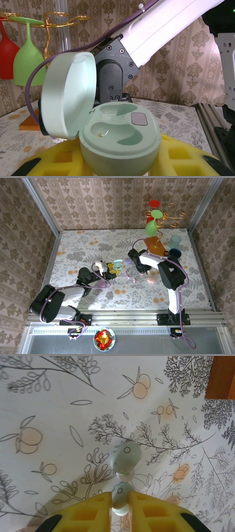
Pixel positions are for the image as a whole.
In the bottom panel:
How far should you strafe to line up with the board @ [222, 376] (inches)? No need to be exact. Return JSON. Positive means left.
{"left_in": -3}
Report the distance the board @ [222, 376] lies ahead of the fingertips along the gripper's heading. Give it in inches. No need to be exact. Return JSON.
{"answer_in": 2}
